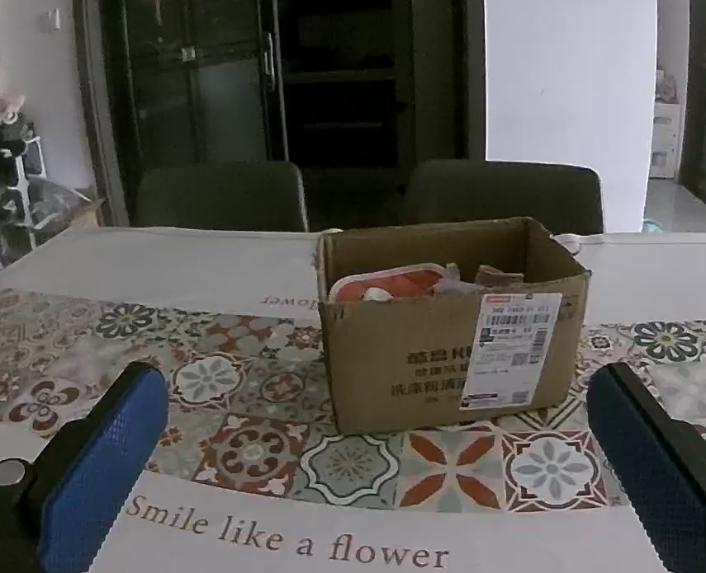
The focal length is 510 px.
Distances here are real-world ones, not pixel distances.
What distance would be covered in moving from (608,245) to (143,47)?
1.848m

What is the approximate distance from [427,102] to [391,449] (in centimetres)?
154.1

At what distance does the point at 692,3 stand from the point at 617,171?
8.096 feet

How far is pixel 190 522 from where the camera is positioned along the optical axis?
0.392 metres

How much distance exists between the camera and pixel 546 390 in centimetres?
46.8

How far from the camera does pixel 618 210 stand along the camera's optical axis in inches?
64.08

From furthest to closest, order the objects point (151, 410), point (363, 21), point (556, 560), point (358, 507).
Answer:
point (363, 21)
point (358, 507)
point (556, 560)
point (151, 410)

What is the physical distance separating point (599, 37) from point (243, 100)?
130.6 cm

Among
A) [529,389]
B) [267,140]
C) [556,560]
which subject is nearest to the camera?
[556,560]

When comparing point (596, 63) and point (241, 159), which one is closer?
point (596, 63)

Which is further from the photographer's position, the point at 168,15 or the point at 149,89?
the point at 149,89

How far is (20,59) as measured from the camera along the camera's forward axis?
175.1 centimetres

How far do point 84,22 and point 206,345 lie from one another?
5.708ft

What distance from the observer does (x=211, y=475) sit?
441 millimetres

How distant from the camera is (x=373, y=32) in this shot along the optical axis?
168.3 cm

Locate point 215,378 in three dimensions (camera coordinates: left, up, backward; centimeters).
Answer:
(16.0, -11.0, -57.1)

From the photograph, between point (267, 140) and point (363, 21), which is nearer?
point (363, 21)

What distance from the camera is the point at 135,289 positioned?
0.777 meters

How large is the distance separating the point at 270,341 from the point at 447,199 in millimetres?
458

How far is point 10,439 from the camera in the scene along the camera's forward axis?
464 millimetres

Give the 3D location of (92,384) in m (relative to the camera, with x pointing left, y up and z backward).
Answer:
(0.320, -0.129, -0.561)

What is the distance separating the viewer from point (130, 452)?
97 mm

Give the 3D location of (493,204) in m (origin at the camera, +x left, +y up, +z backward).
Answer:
(-0.257, 0.147, -0.899)
